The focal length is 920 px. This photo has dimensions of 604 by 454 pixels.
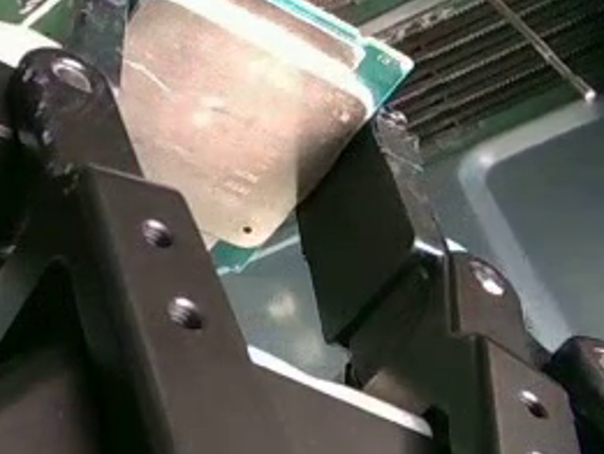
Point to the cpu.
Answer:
(255, 110)

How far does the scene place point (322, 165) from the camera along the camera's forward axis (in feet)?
0.494

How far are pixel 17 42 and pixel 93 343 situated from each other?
0.059 meters

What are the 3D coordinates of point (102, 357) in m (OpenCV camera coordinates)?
(-0.017, 0.011, 0.078)

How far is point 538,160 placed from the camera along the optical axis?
12.04 inches

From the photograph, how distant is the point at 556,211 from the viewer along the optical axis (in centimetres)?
28.5

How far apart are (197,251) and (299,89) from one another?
0.191 ft

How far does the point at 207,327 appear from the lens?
0.082m

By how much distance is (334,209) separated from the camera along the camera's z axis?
0.147 meters

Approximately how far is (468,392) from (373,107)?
5.9 cm

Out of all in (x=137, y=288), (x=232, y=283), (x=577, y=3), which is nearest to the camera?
(x=137, y=288)

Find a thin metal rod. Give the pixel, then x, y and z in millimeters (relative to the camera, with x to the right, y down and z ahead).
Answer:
(521, 31), at (64, -58, 277)

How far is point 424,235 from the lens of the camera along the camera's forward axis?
12.9 cm

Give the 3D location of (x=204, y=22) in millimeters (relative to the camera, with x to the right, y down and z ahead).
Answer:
(-15, -31, 136)

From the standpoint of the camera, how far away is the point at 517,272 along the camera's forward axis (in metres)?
0.271

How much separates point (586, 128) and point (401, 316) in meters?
0.206

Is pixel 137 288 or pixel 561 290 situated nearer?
pixel 137 288

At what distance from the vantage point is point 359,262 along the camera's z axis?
0.135m
